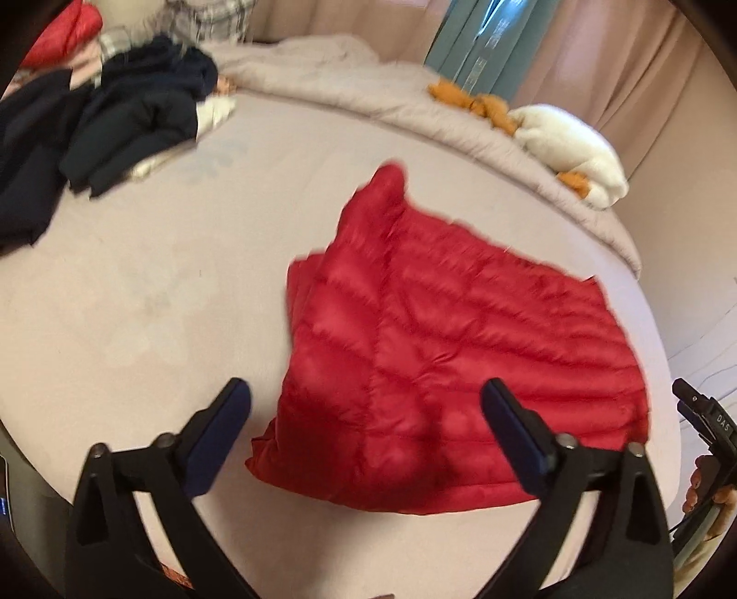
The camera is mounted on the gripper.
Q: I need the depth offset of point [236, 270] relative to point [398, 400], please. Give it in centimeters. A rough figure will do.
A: 11 centimeters behind.
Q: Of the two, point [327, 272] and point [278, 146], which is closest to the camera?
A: Point [327, 272], by the look of it.
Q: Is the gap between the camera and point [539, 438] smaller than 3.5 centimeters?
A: no
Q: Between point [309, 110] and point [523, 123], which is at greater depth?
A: My answer is point [523, 123].
